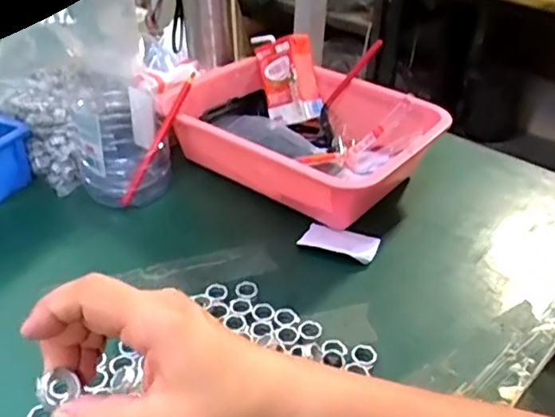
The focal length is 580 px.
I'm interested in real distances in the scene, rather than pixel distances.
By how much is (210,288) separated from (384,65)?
4.632 ft

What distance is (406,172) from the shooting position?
66.8cm

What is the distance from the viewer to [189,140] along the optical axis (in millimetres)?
671

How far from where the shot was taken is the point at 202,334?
0.268 meters

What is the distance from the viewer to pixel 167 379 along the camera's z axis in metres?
0.263

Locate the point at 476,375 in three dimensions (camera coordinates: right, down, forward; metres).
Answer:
(0.159, 0.133, 0.462)

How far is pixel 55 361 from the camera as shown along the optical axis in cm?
28.1

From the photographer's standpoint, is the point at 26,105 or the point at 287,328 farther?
the point at 26,105

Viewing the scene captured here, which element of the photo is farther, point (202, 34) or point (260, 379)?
point (202, 34)

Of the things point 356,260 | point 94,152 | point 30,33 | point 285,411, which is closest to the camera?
point 285,411

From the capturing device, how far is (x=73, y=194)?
654 millimetres

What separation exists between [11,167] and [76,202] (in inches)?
3.03

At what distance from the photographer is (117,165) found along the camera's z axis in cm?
61.5

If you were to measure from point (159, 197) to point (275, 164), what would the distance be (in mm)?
148

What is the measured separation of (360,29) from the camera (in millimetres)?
1799

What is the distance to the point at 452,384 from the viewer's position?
0.458m

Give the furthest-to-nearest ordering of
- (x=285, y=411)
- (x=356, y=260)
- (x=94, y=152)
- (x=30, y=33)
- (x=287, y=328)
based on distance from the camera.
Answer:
(x=30, y=33) → (x=94, y=152) → (x=356, y=260) → (x=287, y=328) → (x=285, y=411)

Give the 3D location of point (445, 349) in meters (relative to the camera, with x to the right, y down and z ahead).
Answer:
(0.139, 0.116, 0.477)

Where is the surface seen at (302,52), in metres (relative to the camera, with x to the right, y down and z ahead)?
(0.031, -0.193, 0.713)

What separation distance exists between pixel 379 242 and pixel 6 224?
0.391 meters

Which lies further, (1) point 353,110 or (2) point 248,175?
(1) point 353,110

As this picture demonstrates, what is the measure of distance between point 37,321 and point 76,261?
333 millimetres

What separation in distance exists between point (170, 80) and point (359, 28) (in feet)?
3.970
